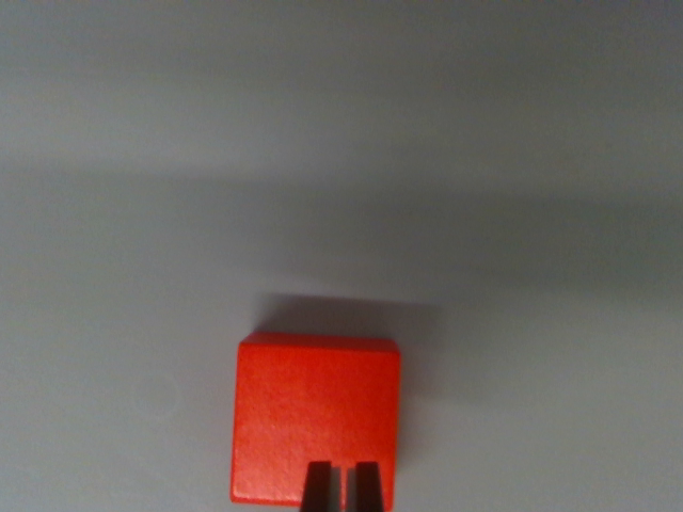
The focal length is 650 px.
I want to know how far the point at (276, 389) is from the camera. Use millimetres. approx. 179 millimetres
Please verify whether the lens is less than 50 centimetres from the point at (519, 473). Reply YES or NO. YES
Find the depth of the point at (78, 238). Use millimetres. approx. 200 millimetres
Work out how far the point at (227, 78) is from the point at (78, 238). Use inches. approx. 2.6 inches
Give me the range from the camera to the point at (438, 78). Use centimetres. approx. 19.5 centimetres
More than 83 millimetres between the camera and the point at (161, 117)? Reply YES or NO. YES
